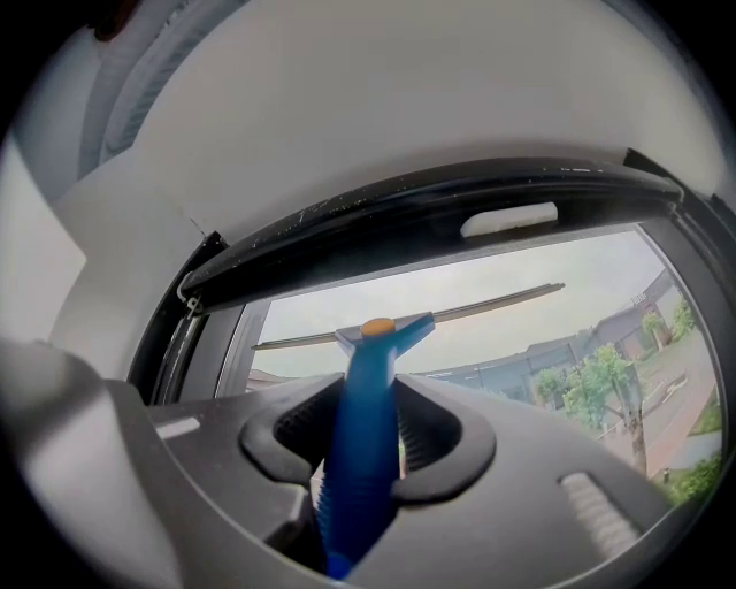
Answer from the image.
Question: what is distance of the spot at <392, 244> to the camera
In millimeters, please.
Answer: 114 mm

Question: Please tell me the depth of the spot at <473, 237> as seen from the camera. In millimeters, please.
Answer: 102 mm

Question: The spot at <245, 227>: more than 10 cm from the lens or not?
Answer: yes

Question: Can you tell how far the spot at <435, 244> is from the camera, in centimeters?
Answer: 10.7 cm

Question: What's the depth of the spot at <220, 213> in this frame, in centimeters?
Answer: 23.7 cm

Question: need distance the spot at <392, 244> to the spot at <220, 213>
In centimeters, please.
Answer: 32.9 cm

